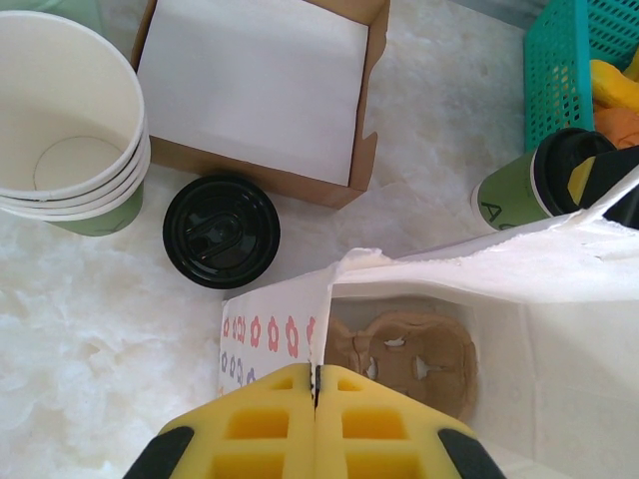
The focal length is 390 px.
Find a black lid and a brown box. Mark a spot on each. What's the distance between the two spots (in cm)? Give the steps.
Black lid: at (221, 235), depth ≈ 32.0 cm
Brown box: at (296, 190), depth ≈ 34.8 cm
Difference across the image ≈ 7.2 cm
Depth difference = 34.8 − 32.0 = 2.8 cm
Straight-line distance = √(difference across the image² + depth difference²) = √(7.2² + 2.8²) = 7.7 cm
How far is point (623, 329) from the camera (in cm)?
22.4
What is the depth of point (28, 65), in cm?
19.7
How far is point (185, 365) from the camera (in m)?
0.313
